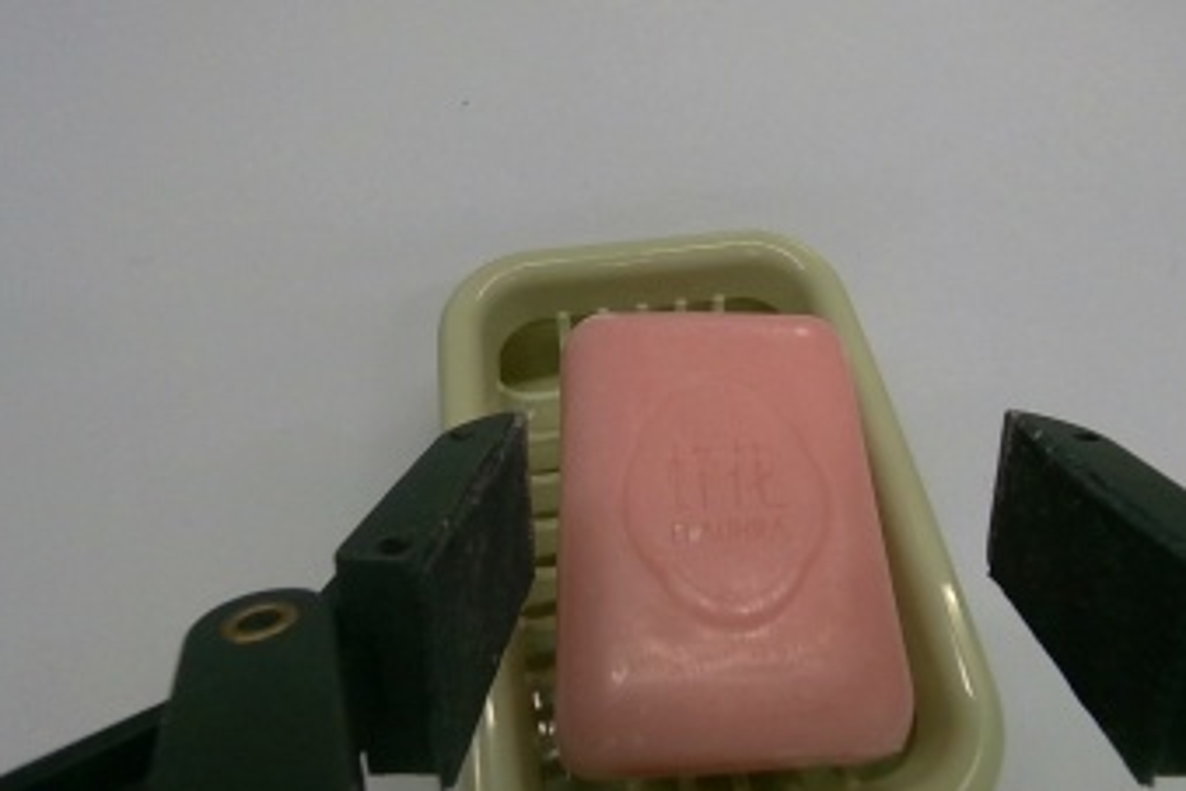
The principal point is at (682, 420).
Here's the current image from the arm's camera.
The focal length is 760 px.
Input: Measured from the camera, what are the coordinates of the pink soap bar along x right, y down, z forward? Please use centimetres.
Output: (0.7, 3.2, 11.0)
